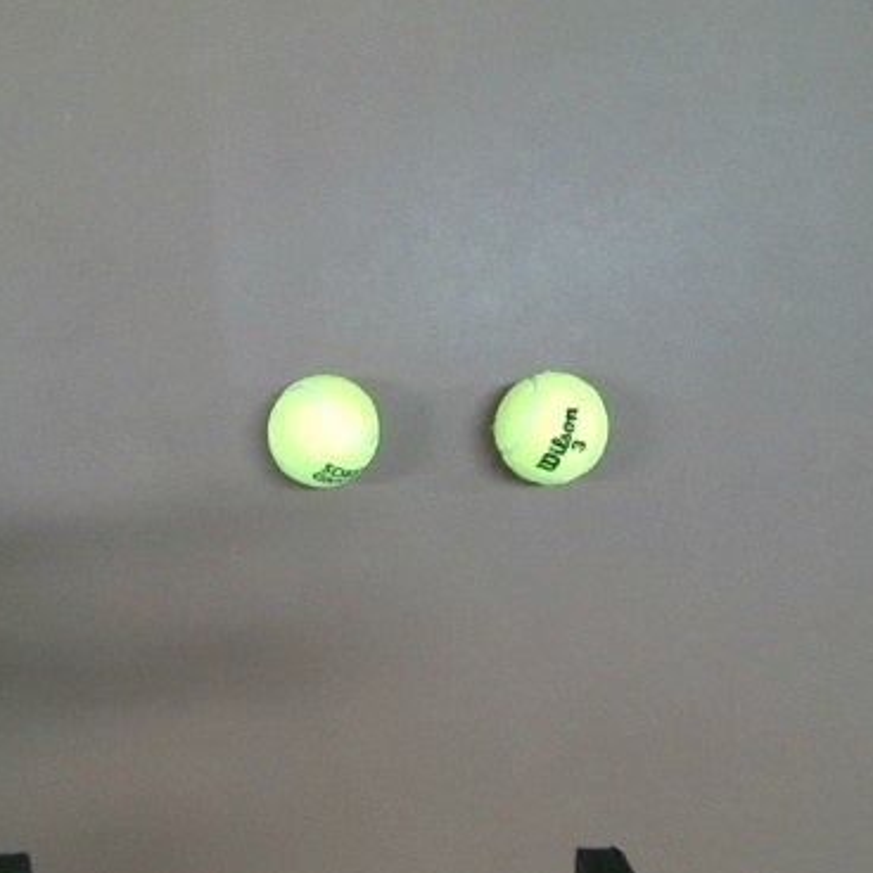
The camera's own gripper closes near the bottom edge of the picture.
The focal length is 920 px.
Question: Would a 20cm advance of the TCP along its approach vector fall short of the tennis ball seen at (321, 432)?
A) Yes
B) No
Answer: A)

